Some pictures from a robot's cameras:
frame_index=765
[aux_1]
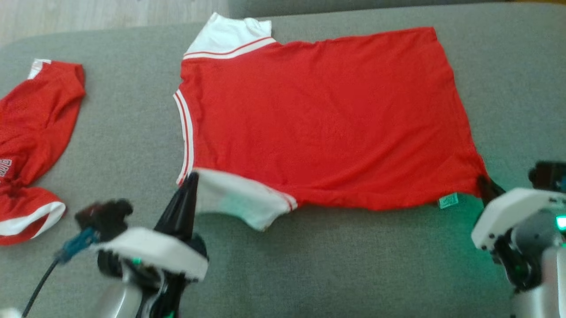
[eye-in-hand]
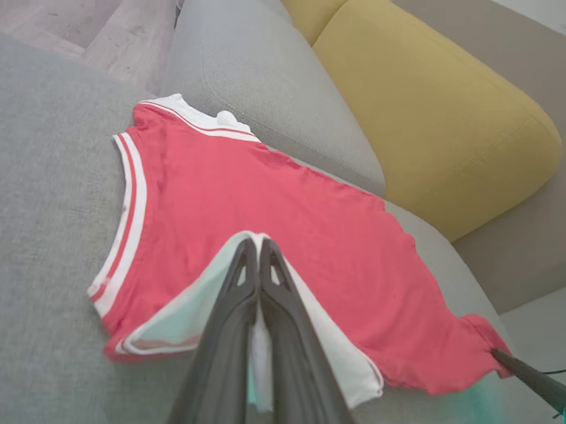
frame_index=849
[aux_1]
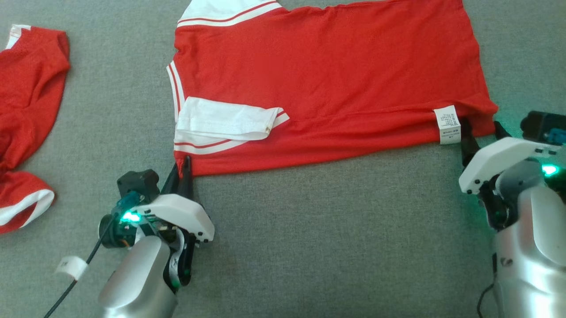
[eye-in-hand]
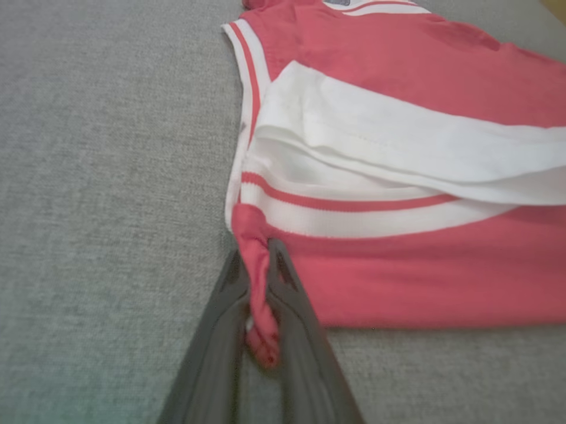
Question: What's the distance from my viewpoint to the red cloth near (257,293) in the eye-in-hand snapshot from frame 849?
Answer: Looking through the camera, the red cloth near (257,293) in the eye-in-hand snapshot from frame 849 is about 7.9 cm away.

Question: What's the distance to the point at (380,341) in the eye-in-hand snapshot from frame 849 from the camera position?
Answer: From the lens, the point at (380,341) in the eye-in-hand snapshot from frame 849 is about 9.0 cm away.

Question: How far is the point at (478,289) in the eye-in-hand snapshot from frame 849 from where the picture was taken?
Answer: The point at (478,289) in the eye-in-hand snapshot from frame 849 has a depth from the camera of 10.4 cm.

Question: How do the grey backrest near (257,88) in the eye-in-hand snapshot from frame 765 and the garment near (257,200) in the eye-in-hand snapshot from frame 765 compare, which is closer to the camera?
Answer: Between the garment near (257,200) in the eye-in-hand snapshot from frame 765 and the grey backrest near (257,88) in the eye-in-hand snapshot from frame 765, the nearer to the camera turns out to be the garment.

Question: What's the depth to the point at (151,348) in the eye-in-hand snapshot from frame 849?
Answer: The distance from the camera to the point at (151,348) in the eye-in-hand snapshot from frame 849 is 7.3 cm.

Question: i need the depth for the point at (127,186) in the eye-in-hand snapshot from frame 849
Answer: The z-distance from the camera to the point at (127,186) in the eye-in-hand snapshot from frame 849 is 9.5 cm.

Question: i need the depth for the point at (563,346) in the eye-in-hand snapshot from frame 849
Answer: Measured from the camera, the point at (563,346) in the eye-in-hand snapshot from frame 849 is 10.5 cm away.

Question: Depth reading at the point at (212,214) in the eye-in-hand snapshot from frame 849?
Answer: Measured from the camera, the point at (212,214) in the eye-in-hand snapshot from frame 849 is 9.7 cm away.

